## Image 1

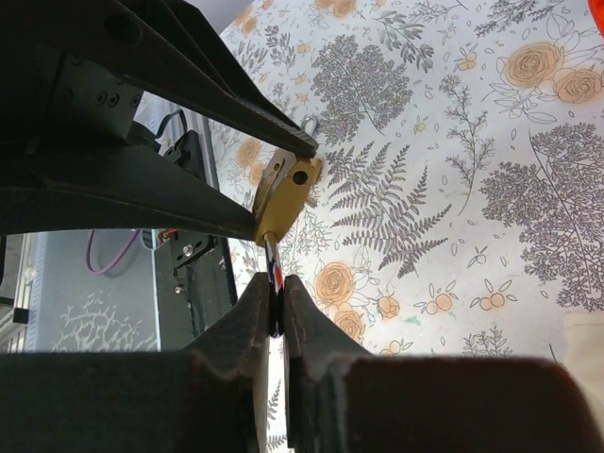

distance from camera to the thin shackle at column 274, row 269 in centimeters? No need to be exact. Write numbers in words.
Fourteen centimetres
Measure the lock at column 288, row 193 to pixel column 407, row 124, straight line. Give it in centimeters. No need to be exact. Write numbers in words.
Twenty-six centimetres
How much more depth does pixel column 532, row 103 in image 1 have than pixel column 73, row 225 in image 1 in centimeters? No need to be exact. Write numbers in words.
Nineteen centimetres
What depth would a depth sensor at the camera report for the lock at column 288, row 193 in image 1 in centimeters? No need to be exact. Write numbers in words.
Fifteen centimetres
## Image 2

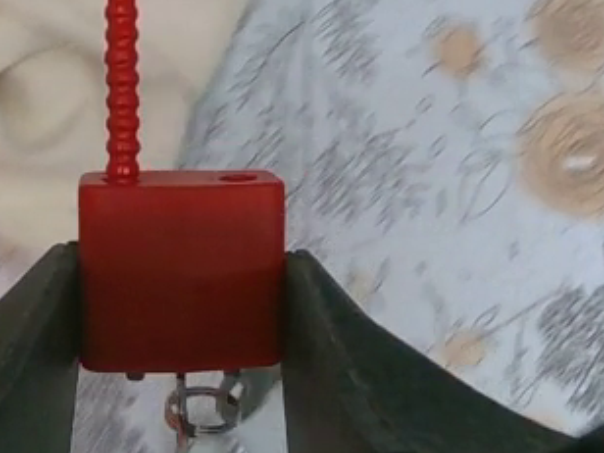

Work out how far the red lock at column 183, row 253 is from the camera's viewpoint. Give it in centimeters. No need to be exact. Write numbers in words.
Thirteen centimetres
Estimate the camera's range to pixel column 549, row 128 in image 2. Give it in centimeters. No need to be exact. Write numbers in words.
Twenty-nine centimetres
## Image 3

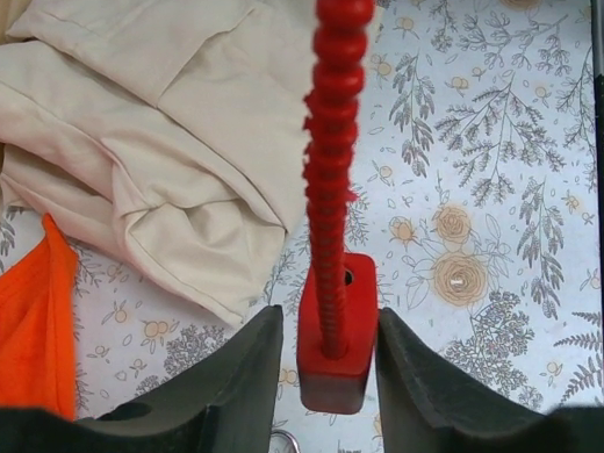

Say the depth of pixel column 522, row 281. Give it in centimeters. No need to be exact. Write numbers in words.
Thirty-six centimetres
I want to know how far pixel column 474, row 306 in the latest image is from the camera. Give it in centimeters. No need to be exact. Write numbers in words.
Thirty-five centimetres
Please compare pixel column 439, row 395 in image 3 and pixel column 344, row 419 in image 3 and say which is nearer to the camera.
Pixel column 439, row 395 in image 3
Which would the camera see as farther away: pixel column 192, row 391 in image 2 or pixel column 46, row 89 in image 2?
Pixel column 192, row 391 in image 2
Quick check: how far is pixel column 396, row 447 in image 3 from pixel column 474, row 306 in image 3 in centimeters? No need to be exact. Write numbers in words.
Twenty-eight centimetres
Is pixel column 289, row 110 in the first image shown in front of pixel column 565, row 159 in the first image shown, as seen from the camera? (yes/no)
No
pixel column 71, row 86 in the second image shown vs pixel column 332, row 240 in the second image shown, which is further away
Pixel column 332, row 240 in the second image shown
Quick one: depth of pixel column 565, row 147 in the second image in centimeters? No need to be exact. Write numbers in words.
Twenty-nine centimetres
